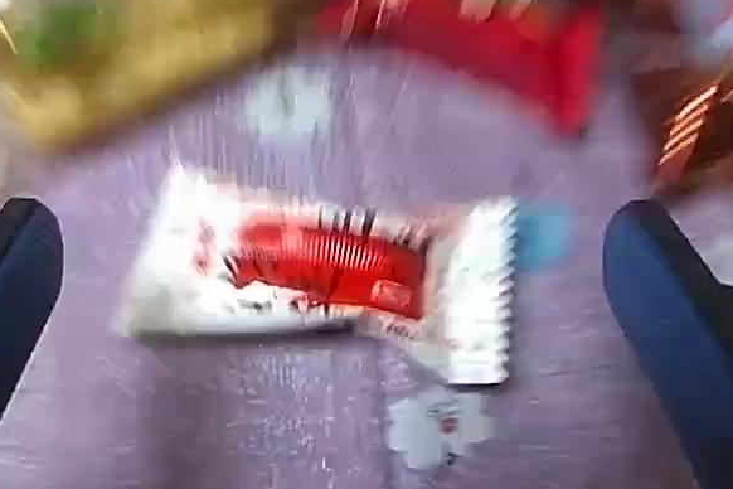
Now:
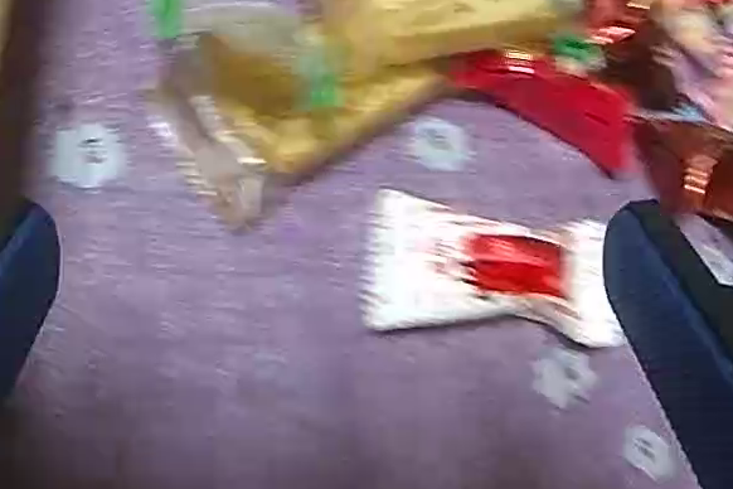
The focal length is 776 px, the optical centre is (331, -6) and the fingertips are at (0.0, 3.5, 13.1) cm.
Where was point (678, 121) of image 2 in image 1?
[684, 56]
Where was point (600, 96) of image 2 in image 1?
[550, 31]
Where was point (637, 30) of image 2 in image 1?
out of view
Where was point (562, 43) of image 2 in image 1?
out of view
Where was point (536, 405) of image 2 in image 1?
[385, 464]
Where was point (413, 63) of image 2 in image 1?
[241, 6]
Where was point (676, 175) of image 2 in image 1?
[665, 130]
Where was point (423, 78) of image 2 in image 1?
[254, 23]
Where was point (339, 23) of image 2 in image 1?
out of view
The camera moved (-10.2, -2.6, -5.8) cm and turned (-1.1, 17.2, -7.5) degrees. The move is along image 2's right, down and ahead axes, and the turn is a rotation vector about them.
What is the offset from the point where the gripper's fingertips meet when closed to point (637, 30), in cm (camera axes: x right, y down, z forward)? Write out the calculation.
Same point in image 1: out of view, so can't triangulate
Estimated depth ≈ 27.2 cm
Right of the camera ≈ 11.4 cm
Down from the camera ≈ 1.3 cm
Offset = (right, down, depth) - fingertips = (11.4, 1.3, 27.2) - (0.0, 3.5, 13.1) = (11.4, -2.2, 14.1) cm
Is that point where the fingertips would close? no
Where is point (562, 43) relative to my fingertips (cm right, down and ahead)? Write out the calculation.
Same point in image 1: out of view, so can't triangulate
Estimated depth ≈ 25.4 cm
Right of the camera ≈ 7.8 cm
Down from the camera ≈ 1.7 cm
Offset = (right, down, depth) - fingertips = (7.8, 1.7, 25.4) - (0.0, 3.5, 13.1) = (7.8, -1.8, 12.3) cm
Is that point where the fingertips would close? no
